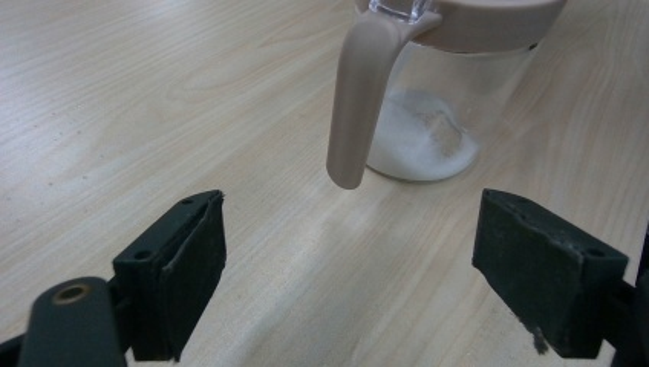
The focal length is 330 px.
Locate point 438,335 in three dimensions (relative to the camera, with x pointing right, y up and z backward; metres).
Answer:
(0.045, -0.060, -0.131)

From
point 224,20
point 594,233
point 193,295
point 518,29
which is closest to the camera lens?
point 193,295

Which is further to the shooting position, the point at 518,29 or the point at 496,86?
the point at 496,86

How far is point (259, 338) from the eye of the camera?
128 millimetres

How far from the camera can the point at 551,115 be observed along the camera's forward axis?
221 mm

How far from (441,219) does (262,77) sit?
0.502 ft

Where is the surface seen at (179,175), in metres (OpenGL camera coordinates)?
(-0.077, 0.005, -0.176)

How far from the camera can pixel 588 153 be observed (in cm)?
19.9

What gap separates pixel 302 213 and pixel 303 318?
51 mm

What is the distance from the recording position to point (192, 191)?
16.9 cm

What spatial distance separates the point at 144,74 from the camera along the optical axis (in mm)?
229

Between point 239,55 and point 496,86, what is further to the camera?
point 239,55

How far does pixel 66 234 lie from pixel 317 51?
0.656ft

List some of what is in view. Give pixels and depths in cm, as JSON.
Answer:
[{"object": "beige handle", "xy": [355, 98], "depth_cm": 11.3}]

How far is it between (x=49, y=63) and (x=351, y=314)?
26.5cm

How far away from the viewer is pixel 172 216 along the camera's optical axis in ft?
0.255

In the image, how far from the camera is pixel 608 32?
300mm

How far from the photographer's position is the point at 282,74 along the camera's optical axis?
0.236 m
